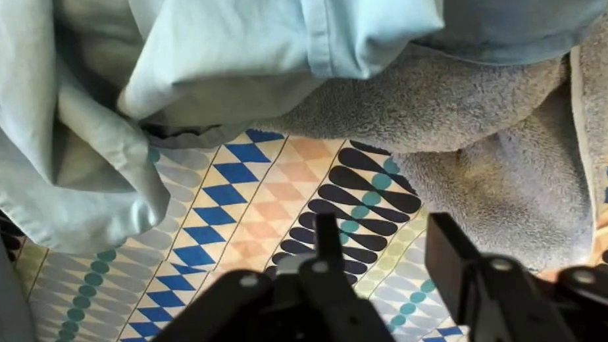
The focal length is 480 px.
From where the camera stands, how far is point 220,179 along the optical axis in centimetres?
42.4

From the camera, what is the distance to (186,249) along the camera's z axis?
1.537 feet

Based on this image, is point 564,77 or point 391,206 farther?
point 391,206

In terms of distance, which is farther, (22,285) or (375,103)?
(22,285)

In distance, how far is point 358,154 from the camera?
41.7 centimetres

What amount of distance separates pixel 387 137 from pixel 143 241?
0.871ft

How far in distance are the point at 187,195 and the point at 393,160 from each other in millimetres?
185

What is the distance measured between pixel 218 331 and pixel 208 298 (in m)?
0.01

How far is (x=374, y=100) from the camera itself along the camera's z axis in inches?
12.66

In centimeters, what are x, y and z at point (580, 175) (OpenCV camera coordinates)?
(20.3, 0.3, 35.8)

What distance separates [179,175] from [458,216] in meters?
0.24

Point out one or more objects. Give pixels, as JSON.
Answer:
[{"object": "blue towel", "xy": [235, 28]}]

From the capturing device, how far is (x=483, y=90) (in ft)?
1.03

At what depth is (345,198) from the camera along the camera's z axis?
1.460ft

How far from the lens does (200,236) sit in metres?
0.46

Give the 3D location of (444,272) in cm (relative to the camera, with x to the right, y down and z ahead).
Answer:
(4.4, 3.2, 14.9)

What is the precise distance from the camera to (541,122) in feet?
1.17
